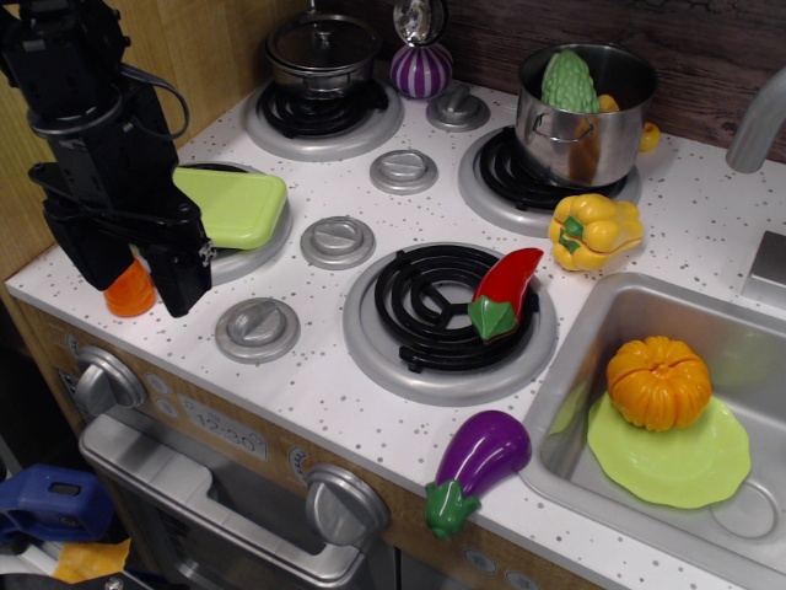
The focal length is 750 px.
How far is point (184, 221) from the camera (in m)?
0.33
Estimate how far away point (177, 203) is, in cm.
33.6
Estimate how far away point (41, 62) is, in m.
0.29
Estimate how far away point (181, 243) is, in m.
0.34
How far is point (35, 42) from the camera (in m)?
0.28
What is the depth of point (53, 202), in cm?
36.8
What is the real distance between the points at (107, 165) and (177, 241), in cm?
4.4
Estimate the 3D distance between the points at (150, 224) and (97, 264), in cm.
5.4
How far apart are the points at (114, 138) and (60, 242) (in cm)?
8.1
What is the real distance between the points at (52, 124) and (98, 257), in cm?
9.9
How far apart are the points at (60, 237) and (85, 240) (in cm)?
1.1
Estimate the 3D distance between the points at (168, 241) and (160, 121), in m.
0.06
